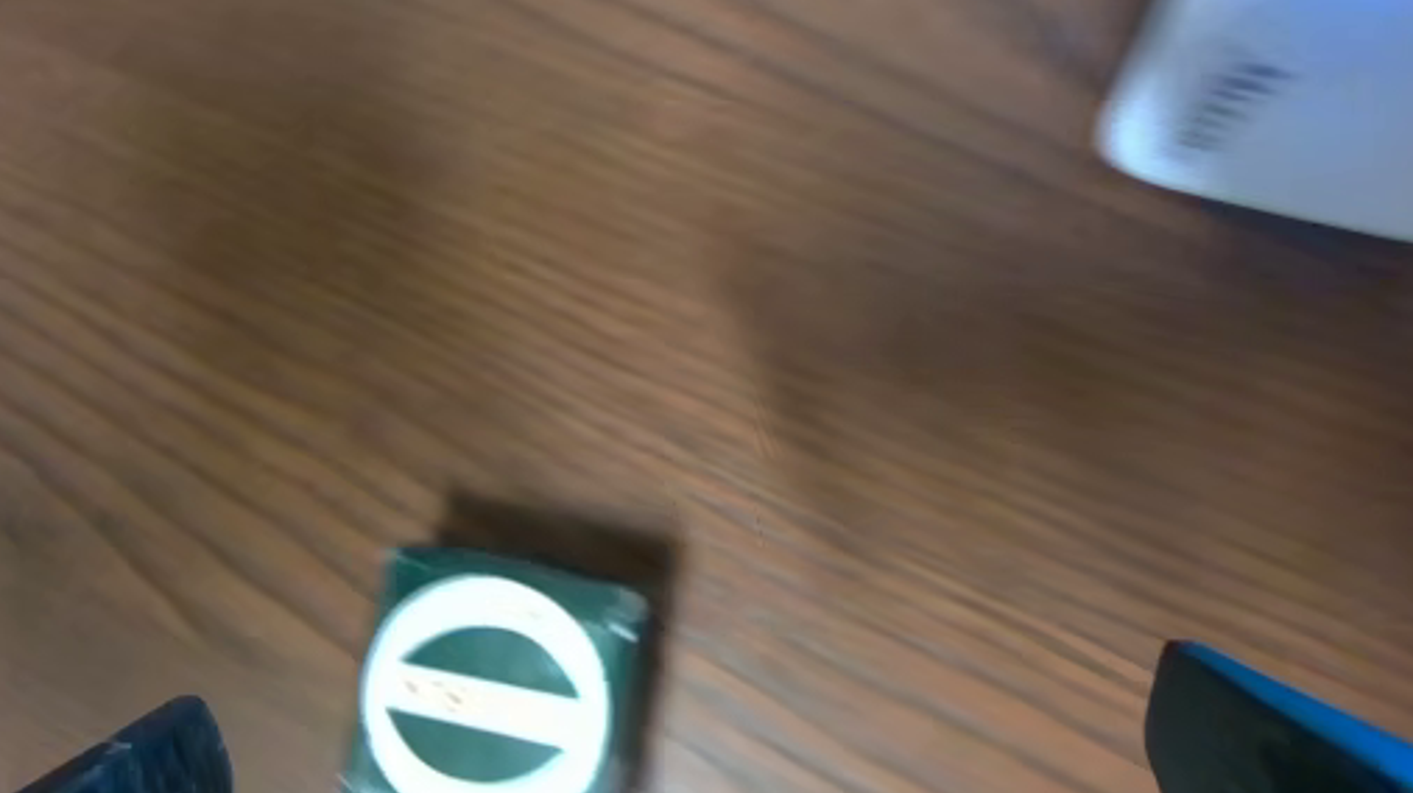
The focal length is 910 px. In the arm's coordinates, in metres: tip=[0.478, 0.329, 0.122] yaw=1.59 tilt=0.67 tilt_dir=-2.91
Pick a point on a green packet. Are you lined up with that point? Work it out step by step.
Green packet: at (492, 749)
Going straight down, the gripper lands at: (746, 683)
Offset right in the picture ≈ -0.055 m
Offset up in the picture ≈ -0.014 m
Picture right, in the arm's axes = (cos(yaw), sin(yaw)) = (cos(1.59), sin(1.59)) = (-0.019, 1.000)
Picture up, in the arm's axes = (-sin(yaw), cos(yaw)) = (-1.000, -0.019)
Move = offset right · picture right + offset up · picture up = -0.055 · (-0.019, 1.000) + (-0.014) · (-1.000, -0.019) = (0.015, -0.055) m
Goal = tip + move = (0.478, 0.329) + (0.015, -0.055) = (0.493, 0.274) m
Length of the move = √(0.015² + (-0.055)²) = 0.057 m
Lined up (within 0.02 m)? 0.057 ≥ 0.02, so no
